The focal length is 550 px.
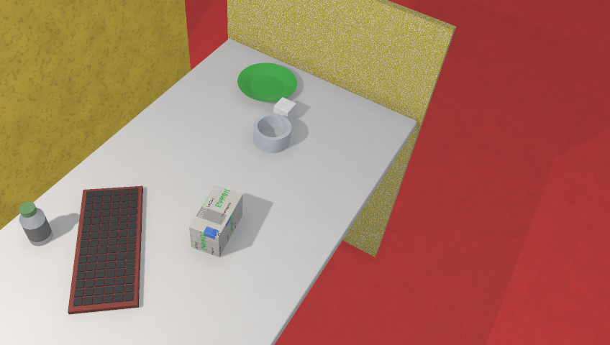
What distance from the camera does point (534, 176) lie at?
2384mm

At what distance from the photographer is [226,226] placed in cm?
114.9

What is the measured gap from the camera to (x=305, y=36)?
1.530 m

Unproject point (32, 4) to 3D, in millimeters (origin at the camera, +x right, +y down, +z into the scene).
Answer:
(-595, -367, 1207)

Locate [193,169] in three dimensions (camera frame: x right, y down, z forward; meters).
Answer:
(-0.267, -0.006, 1.329)

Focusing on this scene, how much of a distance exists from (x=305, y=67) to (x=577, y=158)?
59.93 inches

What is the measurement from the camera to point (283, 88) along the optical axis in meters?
1.542

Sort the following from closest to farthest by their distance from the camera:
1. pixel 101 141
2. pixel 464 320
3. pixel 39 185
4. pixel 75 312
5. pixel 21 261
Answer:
pixel 75 312 → pixel 21 261 → pixel 39 185 → pixel 101 141 → pixel 464 320

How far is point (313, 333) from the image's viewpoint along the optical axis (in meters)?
1.829

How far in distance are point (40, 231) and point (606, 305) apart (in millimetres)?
1886

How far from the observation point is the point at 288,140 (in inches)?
54.70

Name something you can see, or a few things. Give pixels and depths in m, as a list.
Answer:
- plate (267,82): 1.554 m
- block (285,108): 1.434 m
- box (216,221): 1.145 m

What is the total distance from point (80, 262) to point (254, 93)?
648 millimetres

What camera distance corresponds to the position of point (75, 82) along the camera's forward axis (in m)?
1.426

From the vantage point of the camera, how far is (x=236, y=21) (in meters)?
1.627

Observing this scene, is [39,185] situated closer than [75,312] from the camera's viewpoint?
No

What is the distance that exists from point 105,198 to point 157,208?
116 millimetres

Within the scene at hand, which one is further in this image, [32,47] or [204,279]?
[32,47]
